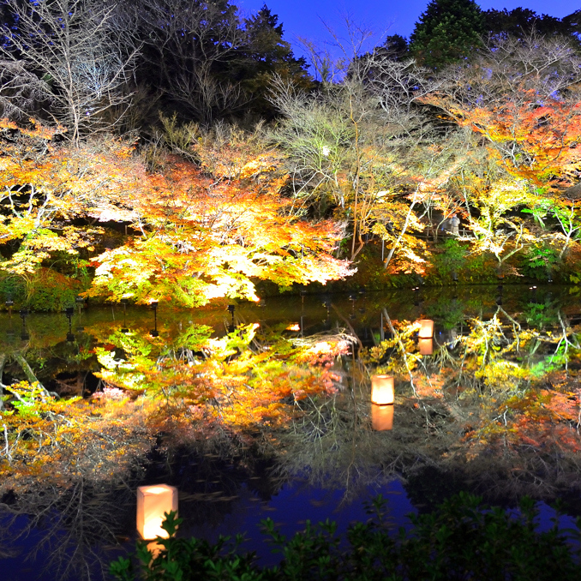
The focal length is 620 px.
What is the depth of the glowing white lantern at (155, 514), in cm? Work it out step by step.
Edges: (153, 485), (153, 539)
Real size: about 31.8 cm
Size in pixels = 539 - 485 = 54 px
Depth = focal length * real size / size in pixels = 620 * 31.8 / 54 = 365.1 cm
